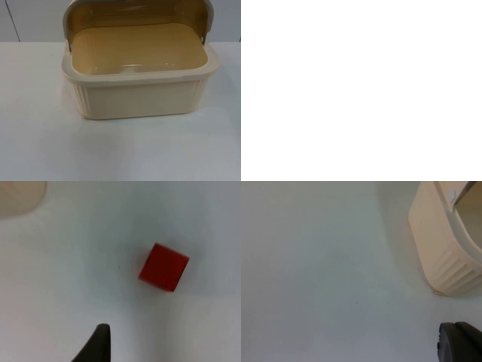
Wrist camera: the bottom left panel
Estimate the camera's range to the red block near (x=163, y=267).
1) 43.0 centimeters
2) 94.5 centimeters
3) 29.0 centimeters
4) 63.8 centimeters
3
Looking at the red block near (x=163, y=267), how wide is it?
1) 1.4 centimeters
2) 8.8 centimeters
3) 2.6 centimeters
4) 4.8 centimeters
4
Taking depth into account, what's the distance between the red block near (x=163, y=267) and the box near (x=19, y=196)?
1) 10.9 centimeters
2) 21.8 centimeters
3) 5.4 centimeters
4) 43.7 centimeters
2
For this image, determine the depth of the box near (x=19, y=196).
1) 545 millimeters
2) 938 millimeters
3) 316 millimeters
3
